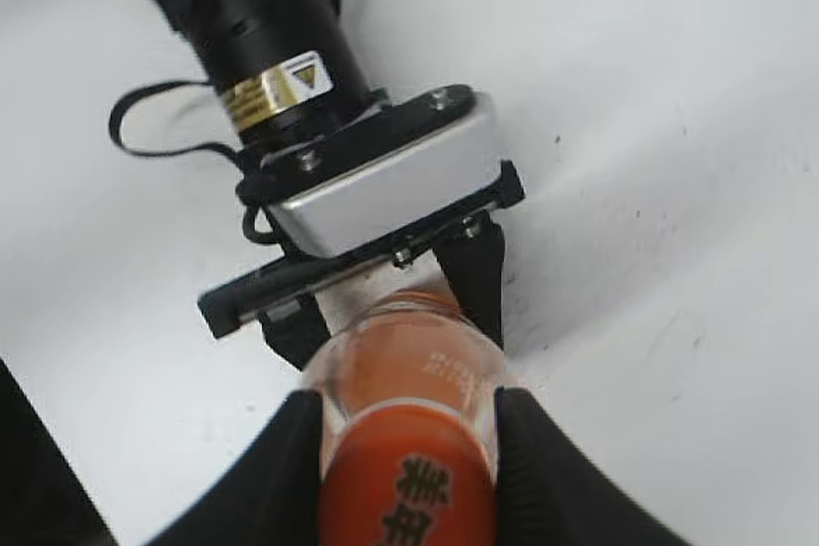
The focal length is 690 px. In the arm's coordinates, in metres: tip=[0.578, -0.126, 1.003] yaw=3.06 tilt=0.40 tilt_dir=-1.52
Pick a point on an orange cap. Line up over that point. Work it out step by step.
Orange cap: at (408, 504)
Spot straight below the gripper: (410, 447)
Error right in the image ~ 0.000 m
Error up in the image ~ -0.004 m
Image right, in the arm's axes = (cos(yaw), sin(yaw)) = (cos(3.06), sin(3.06)) = (-0.997, 0.082)
Image up, in the arm's axes = (-sin(yaw), cos(yaw)) = (-0.082, -0.997)
Move = error right * image right + error up * image up = 0.000 * (-0.997, 0.082) + (-0.004) * (-0.082, -0.997) = (0.000, 0.004) m
Goal = tip + move = (0.578, -0.126) + (0.000, 0.004) = (0.578, -0.122) m
Length of the move = sqrt(0.000**2 + 0.004**2) = 0.004 m
Already lined up (within 0.02 m)? 0.004 < 0.02, so yes
